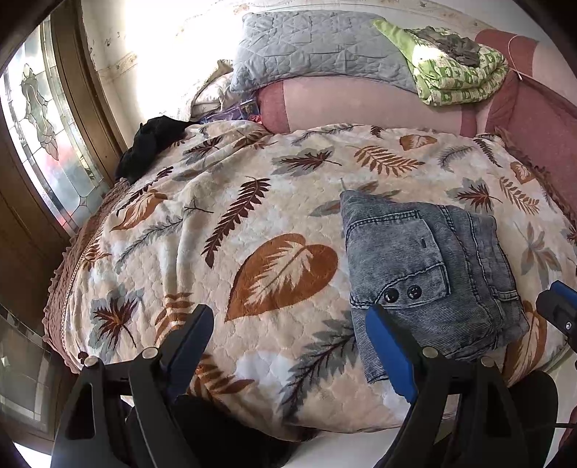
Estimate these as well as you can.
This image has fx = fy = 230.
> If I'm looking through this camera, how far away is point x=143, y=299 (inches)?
10.6 in
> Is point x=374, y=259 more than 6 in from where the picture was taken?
yes
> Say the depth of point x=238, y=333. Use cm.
22.7 cm
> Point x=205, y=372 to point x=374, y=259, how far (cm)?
22.0 cm
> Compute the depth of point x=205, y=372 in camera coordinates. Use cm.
19.7 cm
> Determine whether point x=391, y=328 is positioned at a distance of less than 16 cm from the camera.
yes
